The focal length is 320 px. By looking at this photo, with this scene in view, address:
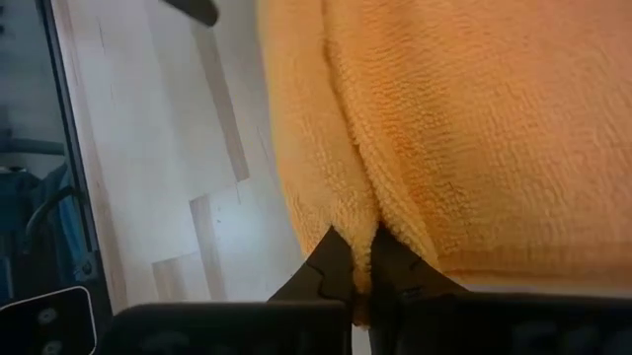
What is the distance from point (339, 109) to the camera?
0.096 metres

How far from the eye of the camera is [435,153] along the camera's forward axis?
0.091 meters

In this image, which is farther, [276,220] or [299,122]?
[276,220]

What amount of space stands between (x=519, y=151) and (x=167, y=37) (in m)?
0.143

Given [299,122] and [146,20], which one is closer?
[299,122]

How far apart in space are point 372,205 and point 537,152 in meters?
0.045

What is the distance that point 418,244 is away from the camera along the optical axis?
0.285 ft

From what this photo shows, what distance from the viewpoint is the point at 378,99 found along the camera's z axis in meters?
0.094

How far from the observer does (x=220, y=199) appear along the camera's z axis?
0.432 ft

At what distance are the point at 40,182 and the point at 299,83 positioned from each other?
20.3 cm

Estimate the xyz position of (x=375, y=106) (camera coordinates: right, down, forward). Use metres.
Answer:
(0.017, -0.021, 0.094)

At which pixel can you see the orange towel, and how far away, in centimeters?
(353, 222), 8.7 centimeters

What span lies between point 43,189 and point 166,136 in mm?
122

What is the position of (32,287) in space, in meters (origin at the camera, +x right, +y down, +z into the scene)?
(-0.160, 0.061, 0.178)

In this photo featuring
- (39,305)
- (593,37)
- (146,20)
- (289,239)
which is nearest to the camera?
(593,37)

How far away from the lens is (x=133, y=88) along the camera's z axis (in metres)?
0.154

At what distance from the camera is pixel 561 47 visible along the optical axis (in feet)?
0.266

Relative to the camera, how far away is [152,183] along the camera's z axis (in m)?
0.152
